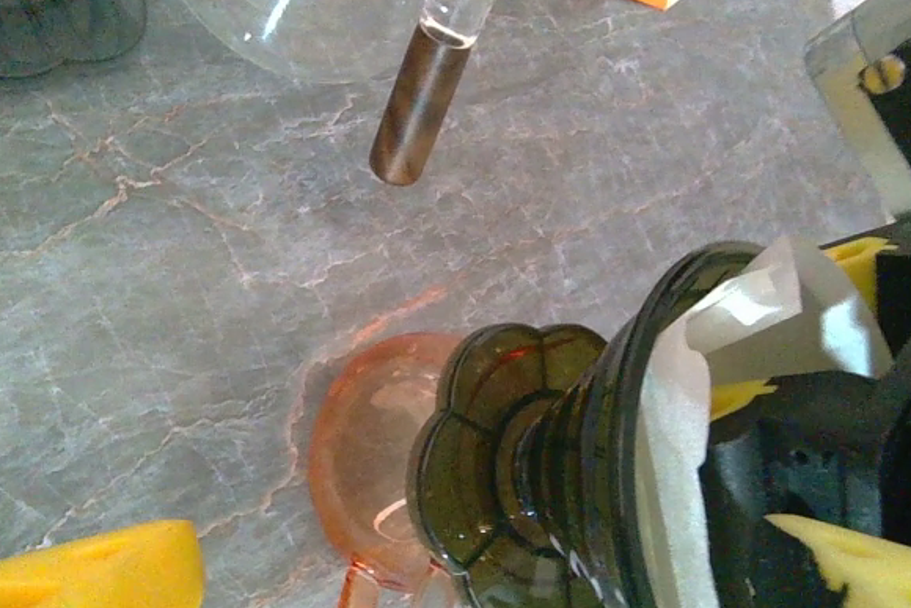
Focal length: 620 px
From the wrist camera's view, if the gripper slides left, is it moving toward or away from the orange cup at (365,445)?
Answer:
toward
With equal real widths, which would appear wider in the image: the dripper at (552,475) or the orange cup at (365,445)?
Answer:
the dripper
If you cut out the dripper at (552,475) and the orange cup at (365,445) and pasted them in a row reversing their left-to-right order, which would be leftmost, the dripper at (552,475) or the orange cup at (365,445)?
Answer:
the dripper
